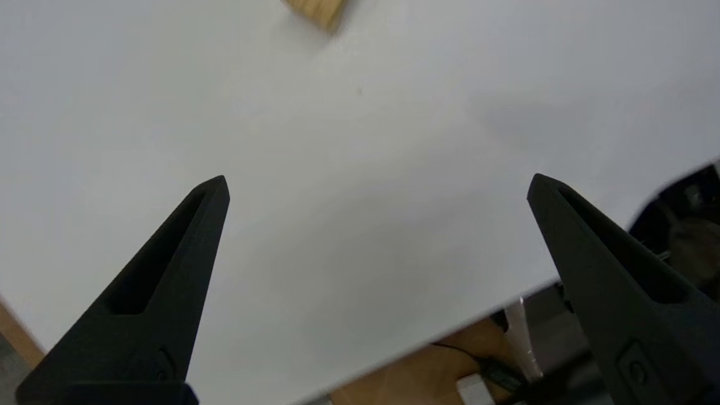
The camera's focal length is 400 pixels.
[INFO] camera range to the spot at pixel [553, 236]: 11 cm
[INFO] shallower of the spot at pixel [288, 316] and the spot at pixel [465, 56]: The spot at pixel [465, 56]
[INFO] measured depth of the spot at pixel [402, 278]: 27 cm
[INFO] the spot at pixel [96, 278] distance to camera: 28 cm
[INFO] depth at the spot at pixel [691, 132]: 24 cm
